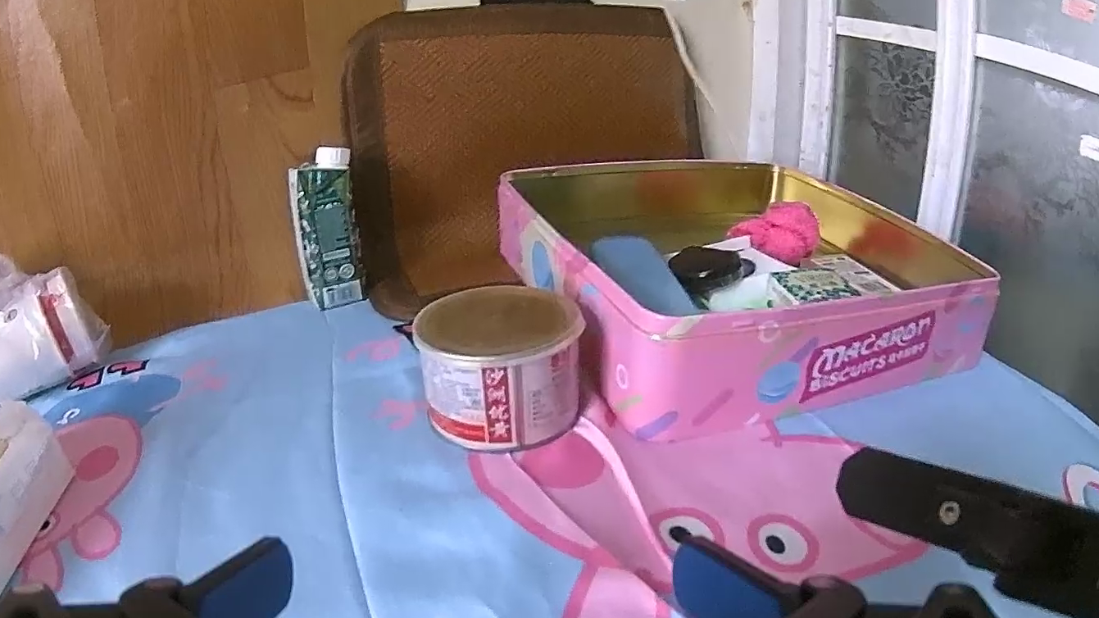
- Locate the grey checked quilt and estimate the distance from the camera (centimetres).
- I can't spot any grey checked quilt.
- Point to the open pink biscuit tin.
- (797, 363)
- Is the round lidded tub more than 20 cm in width? Reply YES or NO.
- NO
- Locate the pink fluffy cloth and estimate the distance from the camera (centimetres).
- (780, 228), 45 cm
